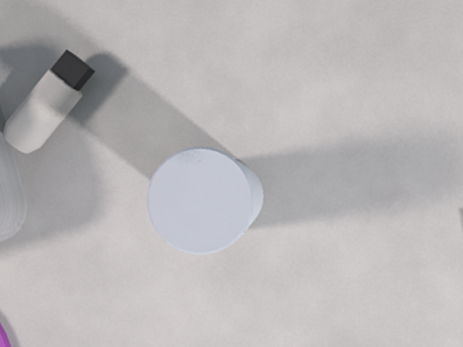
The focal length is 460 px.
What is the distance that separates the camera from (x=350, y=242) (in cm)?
21.9

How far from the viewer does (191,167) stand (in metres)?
0.148

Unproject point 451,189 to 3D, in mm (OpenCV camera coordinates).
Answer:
(105, 8, 215)

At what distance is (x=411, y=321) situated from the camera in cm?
21.5

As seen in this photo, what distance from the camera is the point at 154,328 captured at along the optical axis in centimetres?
22.8

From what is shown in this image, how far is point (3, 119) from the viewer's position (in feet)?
0.784

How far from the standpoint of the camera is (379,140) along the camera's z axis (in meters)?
0.219

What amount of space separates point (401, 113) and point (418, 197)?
4.1 centimetres

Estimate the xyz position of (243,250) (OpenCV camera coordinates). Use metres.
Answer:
(0.006, 0.038, 0.225)

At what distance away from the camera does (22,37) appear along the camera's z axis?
0.240 m

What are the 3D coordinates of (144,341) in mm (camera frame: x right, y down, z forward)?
(-43, 84, 229)

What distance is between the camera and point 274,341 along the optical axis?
0.222 metres

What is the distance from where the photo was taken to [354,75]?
22.1cm
